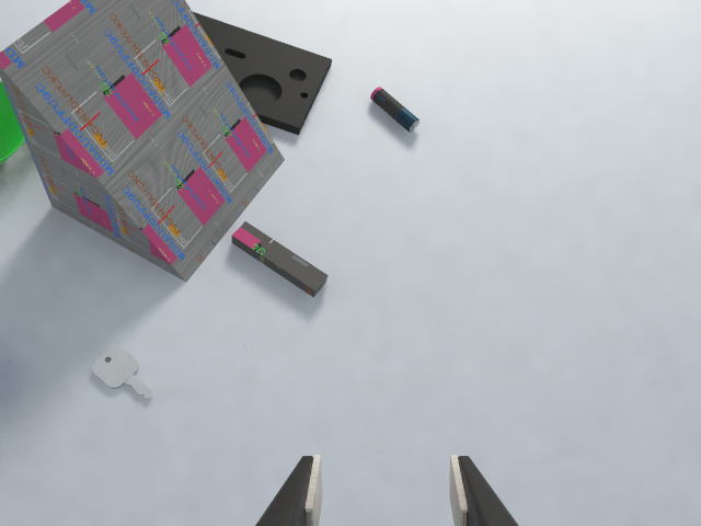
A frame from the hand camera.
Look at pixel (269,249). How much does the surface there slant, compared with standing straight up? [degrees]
90
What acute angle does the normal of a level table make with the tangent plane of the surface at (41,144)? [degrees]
0
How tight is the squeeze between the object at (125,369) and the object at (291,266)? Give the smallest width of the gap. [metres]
0.112
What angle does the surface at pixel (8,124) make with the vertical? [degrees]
40
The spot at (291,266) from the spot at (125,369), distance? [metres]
0.136
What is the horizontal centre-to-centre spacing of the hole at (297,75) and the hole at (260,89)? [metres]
0.040
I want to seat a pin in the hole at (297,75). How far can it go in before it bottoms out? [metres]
0.005
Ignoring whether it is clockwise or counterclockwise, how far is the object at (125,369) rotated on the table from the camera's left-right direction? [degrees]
38
